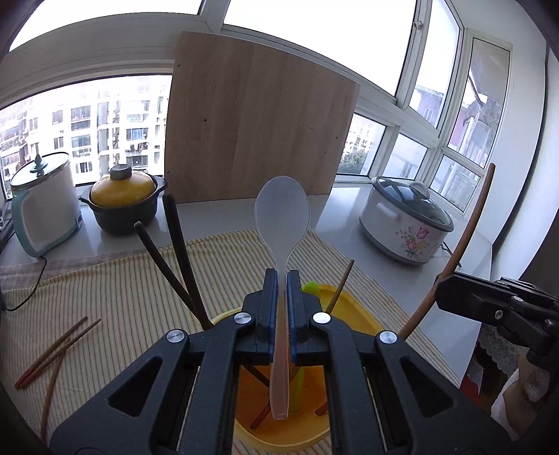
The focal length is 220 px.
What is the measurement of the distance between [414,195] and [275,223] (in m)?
0.510

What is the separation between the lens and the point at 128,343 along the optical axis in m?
0.196

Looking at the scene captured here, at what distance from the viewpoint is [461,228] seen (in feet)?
3.168

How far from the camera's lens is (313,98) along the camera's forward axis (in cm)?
53.0

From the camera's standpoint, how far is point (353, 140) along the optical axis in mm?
861

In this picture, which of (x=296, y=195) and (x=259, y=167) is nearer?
(x=296, y=195)

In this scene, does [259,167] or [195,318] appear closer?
[195,318]

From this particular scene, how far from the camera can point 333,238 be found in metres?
0.532

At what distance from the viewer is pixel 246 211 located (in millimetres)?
542

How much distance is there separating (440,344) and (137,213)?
65.8 cm

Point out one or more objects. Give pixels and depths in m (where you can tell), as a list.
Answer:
- yellow container (353, 312): 0.180 m
- wooden board (252, 123): 0.486 m
- translucent white rice spoon (283, 210): 0.138 m
- striped cloth (122, 298): 0.246 m
- brown chopstick (341, 287)
- mint-and-white electric pot (42, 210)

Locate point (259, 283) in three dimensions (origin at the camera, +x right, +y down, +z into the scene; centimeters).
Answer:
(-3.4, 10.4, 35.2)

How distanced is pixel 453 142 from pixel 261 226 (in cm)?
187.3

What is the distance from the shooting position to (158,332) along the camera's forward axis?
22.8 cm

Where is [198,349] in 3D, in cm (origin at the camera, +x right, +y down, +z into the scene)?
(-3.0, 4.7, 6.4)

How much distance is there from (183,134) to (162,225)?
0.204 metres

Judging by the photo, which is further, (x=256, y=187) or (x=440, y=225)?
(x=256, y=187)

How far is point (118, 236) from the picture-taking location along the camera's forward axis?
1.138 feet
